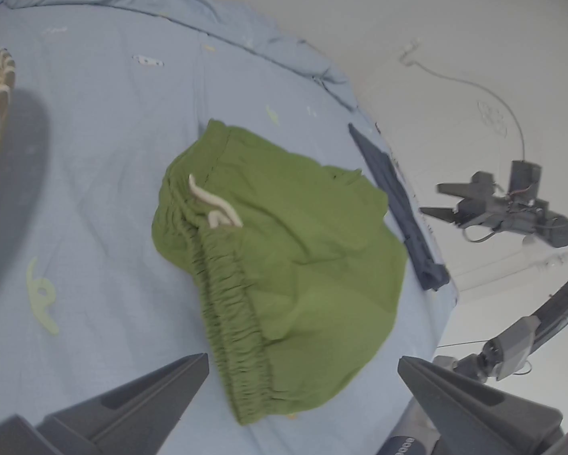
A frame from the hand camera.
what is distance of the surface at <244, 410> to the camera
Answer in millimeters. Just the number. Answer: 113
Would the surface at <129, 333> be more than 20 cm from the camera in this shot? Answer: No.
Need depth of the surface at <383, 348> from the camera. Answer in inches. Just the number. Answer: 11
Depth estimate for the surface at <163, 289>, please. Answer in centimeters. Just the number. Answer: 15
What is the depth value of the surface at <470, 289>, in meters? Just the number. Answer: 0.68
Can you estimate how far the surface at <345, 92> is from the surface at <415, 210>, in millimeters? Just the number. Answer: 597
